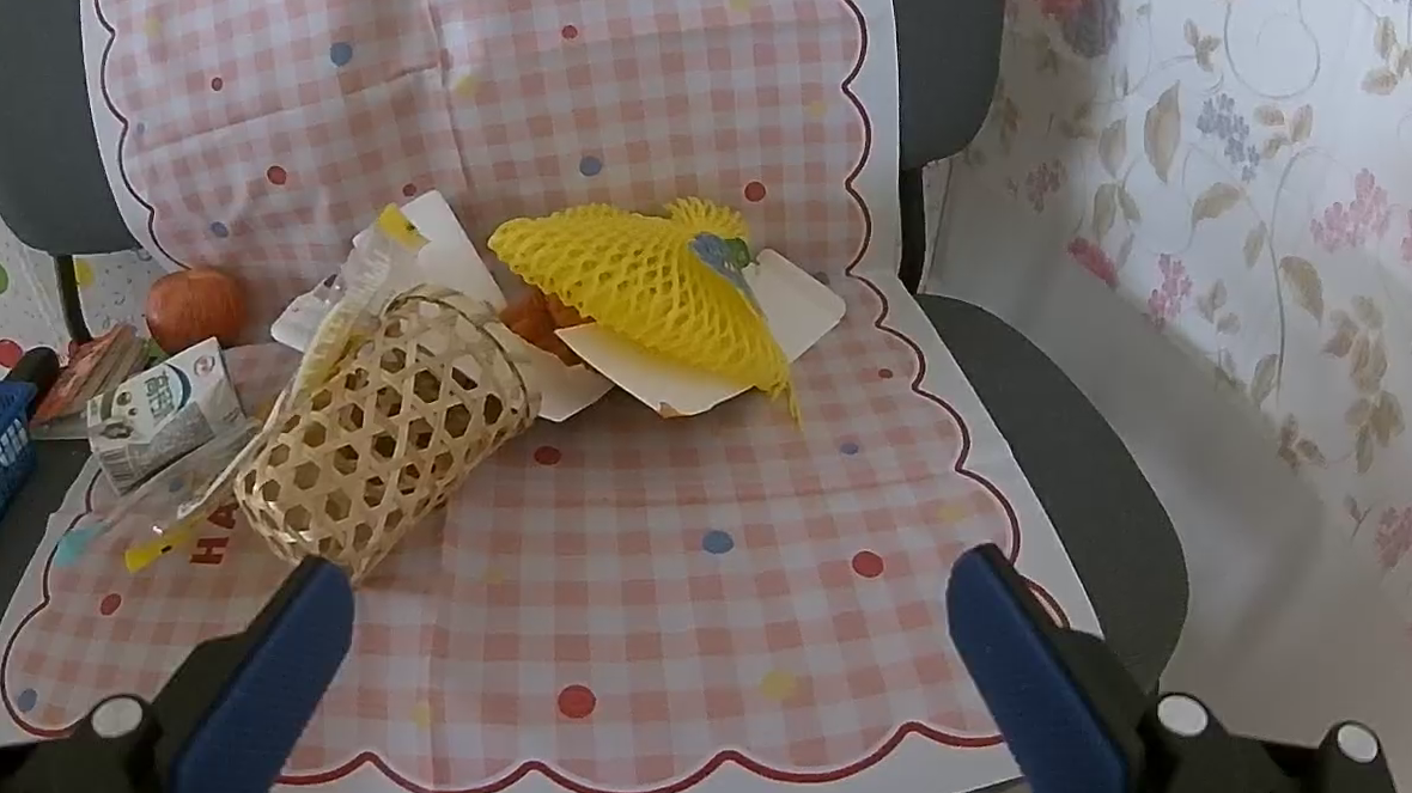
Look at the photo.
Operator: Compare the orange ball with the basket at (425, 397): which one is closer to the camera?
1: the orange ball
2: the basket
Robot: 2
Operator: How much is the width of the basket at (425, 397)?
1: 2.1 inches
2: 1.1 inches
3: 1.5 inches
4: 2.9 inches
Robot: 4
